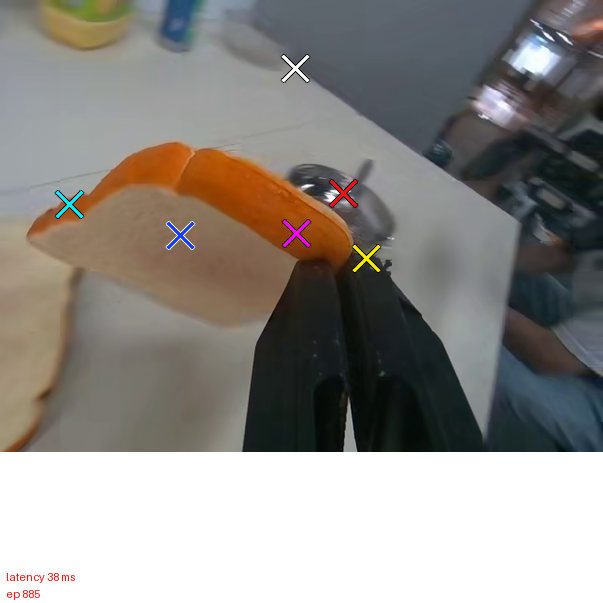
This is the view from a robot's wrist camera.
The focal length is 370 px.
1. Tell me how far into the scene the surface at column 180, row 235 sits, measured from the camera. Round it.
4 inches
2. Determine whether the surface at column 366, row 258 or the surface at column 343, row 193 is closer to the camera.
the surface at column 366, row 258
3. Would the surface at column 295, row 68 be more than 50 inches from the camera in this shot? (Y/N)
N
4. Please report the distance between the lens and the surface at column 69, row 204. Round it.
5 inches
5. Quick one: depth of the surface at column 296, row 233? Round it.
3 inches
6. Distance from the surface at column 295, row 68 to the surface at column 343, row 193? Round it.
20 inches
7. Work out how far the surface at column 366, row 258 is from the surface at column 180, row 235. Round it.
2 inches
